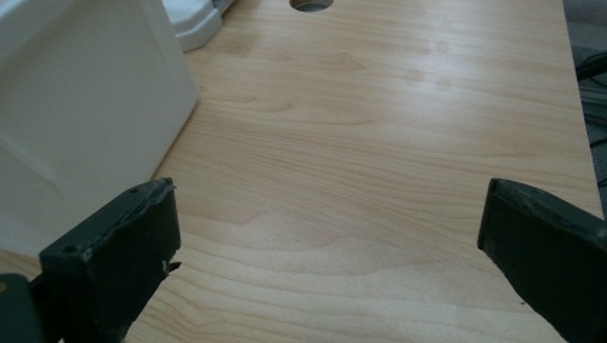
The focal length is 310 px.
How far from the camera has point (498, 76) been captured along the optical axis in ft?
0.844

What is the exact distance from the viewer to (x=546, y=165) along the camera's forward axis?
8.16 inches

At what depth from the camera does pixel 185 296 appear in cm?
17.5

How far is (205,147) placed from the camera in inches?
9.23

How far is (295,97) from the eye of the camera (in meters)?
0.258

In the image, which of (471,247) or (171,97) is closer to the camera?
(471,247)

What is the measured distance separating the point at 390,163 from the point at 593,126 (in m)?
1.180

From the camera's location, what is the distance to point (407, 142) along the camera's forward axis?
0.225m

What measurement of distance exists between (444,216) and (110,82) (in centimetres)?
20.7

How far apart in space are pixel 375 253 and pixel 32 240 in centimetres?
17.3

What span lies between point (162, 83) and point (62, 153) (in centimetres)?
8.2

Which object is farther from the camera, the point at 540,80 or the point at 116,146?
the point at 540,80

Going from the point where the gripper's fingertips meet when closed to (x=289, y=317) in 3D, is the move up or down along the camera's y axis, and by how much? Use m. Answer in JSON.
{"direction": "down", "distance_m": 0.072}

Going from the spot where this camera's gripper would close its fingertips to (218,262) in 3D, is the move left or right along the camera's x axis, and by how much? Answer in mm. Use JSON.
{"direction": "left", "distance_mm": 59}

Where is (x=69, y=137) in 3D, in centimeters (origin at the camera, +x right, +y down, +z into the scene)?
(-11.3, -1.6, 14.9)

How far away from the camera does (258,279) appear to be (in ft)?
0.584

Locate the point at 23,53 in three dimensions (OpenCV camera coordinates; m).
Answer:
(-0.109, -0.046, 0.121)

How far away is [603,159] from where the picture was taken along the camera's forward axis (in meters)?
0.931

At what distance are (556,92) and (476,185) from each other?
12.0 cm

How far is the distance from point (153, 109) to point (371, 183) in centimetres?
15.3

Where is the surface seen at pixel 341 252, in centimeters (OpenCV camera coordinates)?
(2.3, 4.8, 18.3)

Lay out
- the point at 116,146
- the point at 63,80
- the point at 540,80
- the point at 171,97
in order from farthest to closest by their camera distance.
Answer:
1. the point at 540,80
2. the point at 171,97
3. the point at 116,146
4. the point at 63,80

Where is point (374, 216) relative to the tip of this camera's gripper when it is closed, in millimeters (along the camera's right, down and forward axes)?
(36, 22, 82)

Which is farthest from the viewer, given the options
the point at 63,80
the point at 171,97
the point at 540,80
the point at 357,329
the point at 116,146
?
the point at 540,80

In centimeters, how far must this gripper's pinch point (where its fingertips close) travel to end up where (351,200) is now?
9.3

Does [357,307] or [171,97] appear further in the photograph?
[171,97]

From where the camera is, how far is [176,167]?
225mm
